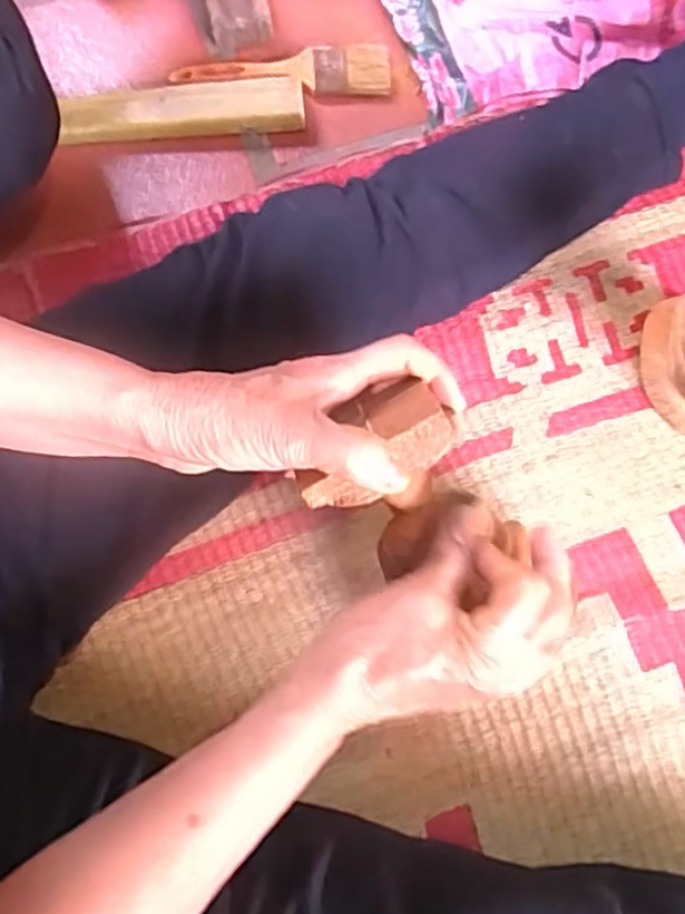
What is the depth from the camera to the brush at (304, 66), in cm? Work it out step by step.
Edges: (168, 76), (392, 76)
Physical span across the line of sight ≈ 18.8 cm
Span in pixels = 392 - 168 = 224 px
Focal length ≈ 730 px
Distance from the camera = focal length · physical span / span in pixels = 730 · 18.8 / 224 = 61.3 cm
